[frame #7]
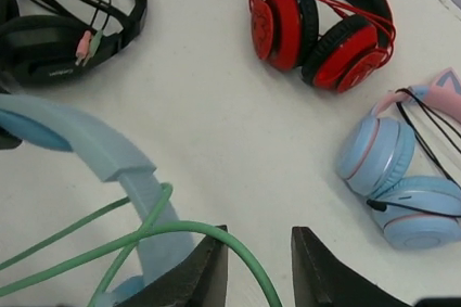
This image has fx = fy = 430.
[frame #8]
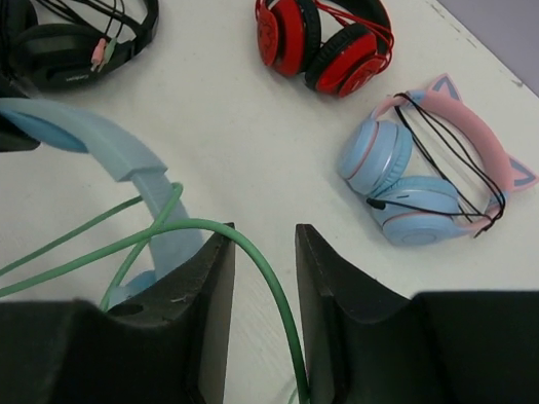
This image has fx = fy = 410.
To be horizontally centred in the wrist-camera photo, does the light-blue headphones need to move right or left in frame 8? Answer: left
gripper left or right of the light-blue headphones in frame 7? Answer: left
